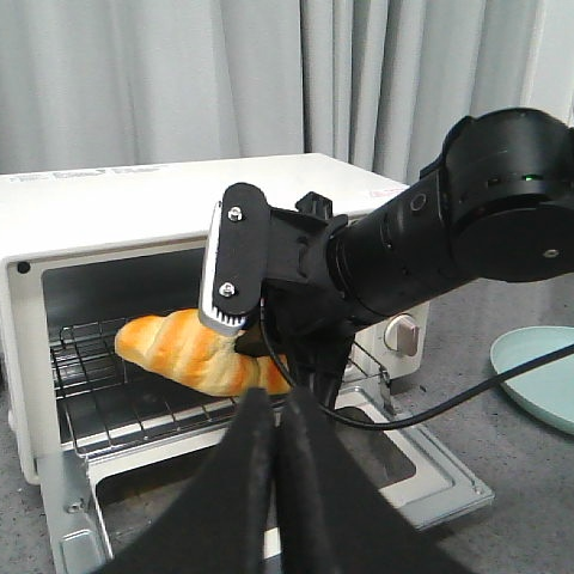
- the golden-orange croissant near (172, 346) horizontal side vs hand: left
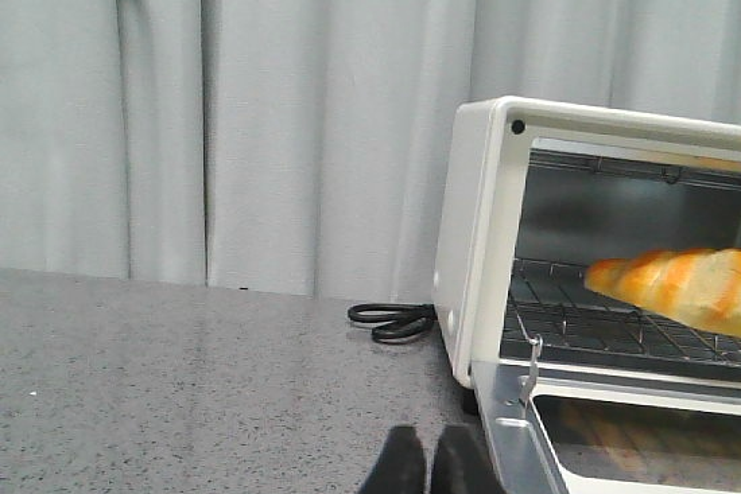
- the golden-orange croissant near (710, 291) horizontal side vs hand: right
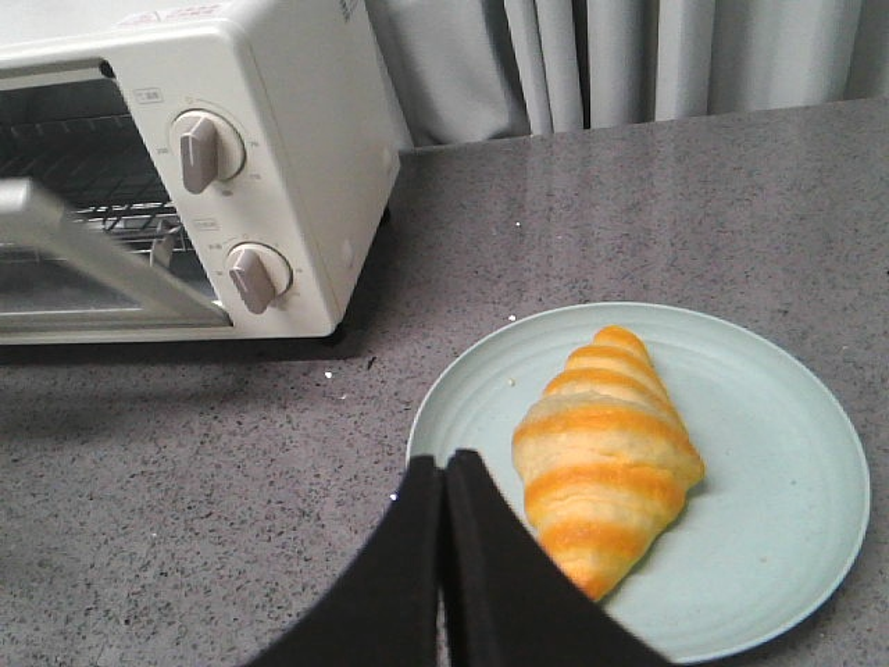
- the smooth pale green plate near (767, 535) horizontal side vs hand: right
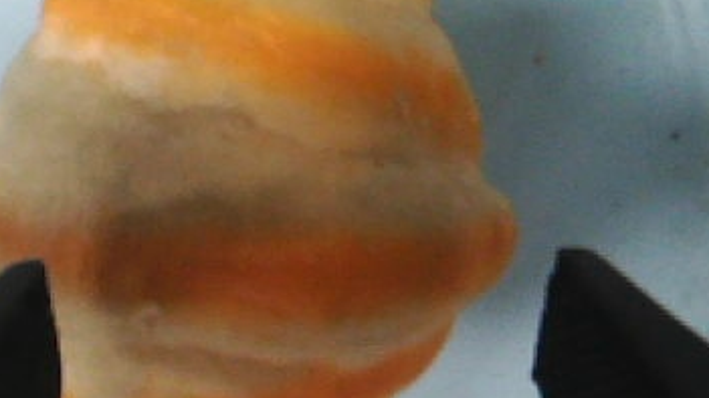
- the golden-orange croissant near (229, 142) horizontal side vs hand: left
